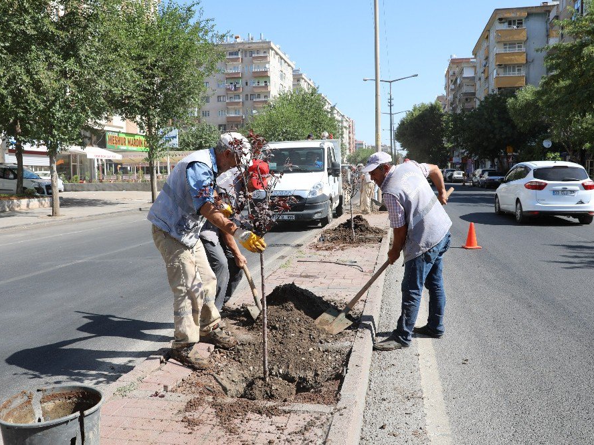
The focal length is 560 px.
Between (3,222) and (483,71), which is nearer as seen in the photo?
(3,222)

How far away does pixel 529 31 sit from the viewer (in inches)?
2584

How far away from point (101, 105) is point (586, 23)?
21330 millimetres

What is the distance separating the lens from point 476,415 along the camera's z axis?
3484 mm

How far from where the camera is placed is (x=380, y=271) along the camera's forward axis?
5127 mm

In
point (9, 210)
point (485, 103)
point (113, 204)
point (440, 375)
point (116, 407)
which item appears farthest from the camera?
point (485, 103)

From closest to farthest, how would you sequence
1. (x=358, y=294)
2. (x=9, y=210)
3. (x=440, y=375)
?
1. (x=440, y=375)
2. (x=358, y=294)
3. (x=9, y=210)

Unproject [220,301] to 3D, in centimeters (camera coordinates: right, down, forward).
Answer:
(-68, 70, 498)

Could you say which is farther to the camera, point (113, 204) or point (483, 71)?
point (483, 71)

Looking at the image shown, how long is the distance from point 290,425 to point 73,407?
45.2 inches

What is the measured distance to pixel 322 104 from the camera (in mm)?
61075

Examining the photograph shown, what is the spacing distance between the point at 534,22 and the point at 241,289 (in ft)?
230

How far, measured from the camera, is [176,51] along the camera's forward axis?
2525cm

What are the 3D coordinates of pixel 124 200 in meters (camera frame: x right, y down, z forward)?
(-9.45, -1.23, 30.87)

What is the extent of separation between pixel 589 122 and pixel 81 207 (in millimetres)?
25016

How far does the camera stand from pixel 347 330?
16.5 ft

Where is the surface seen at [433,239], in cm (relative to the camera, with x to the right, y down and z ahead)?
(113, 14, 459)

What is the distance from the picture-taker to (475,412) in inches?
139

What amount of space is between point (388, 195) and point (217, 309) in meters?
1.75

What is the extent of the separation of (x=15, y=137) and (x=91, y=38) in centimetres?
464

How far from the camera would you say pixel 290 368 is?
416 centimetres

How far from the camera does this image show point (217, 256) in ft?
16.1

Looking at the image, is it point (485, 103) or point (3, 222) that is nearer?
point (3, 222)
